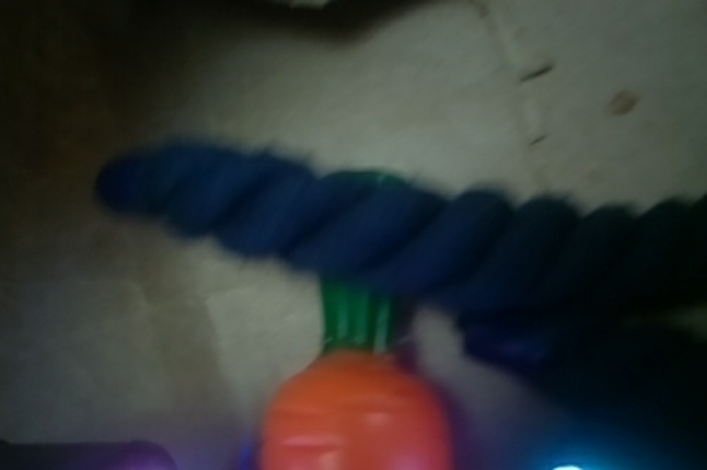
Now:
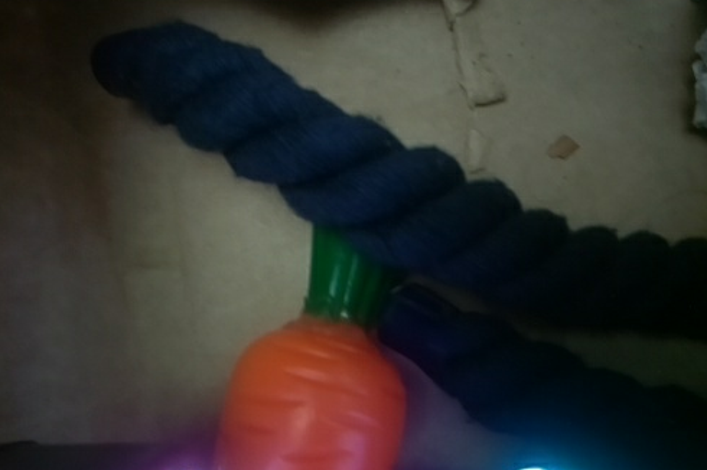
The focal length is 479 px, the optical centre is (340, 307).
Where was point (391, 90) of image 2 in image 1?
[435, 81]
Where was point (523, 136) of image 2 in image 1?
[577, 99]
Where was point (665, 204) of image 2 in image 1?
out of view
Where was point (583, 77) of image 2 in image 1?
[627, 33]
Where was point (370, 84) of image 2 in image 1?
[413, 79]
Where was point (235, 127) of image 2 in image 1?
moved
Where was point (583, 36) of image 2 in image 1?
out of view
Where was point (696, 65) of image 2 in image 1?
out of view
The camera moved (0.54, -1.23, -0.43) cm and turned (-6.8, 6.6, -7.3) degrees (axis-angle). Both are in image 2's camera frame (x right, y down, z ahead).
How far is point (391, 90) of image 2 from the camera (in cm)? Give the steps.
Same point in image 1: (435, 81)
Lens distortion: small
Corrected for the turn = (435, 81) rotated by (6.8, -6.6, 7.3) degrees = (416, 24)
Disparity in y = 24 - 90 = -66 px
Pixels from centre = 24 - 307 = -283 px
Depth = (focal length · move down - pixels from centre · move ahead) / disparity = (479 · (-1.23) - (-283) · (-0.43)) / (-66) = (-589.17 - 121.69) / (-66) = -710.86 / (-66) = 10.8 cm
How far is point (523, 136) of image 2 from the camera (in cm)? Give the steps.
Same point in image 1: (577, 99)
Lens distortion: too large to triangulate
Estimated depth ≈ 10.3 cm
